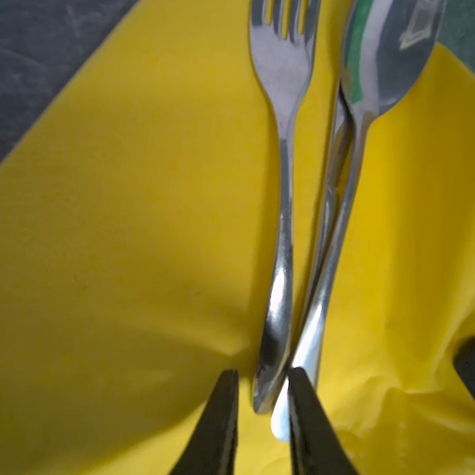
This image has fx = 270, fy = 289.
In the image, the sideways direction away from the spoon near <392, 28> for the gripper is left.
Left/right direction to push the fork near <281, 46> to the spoon near <392, 28>: right.
best vertical move in the frame to get closer to the fork near <281, 46>: up
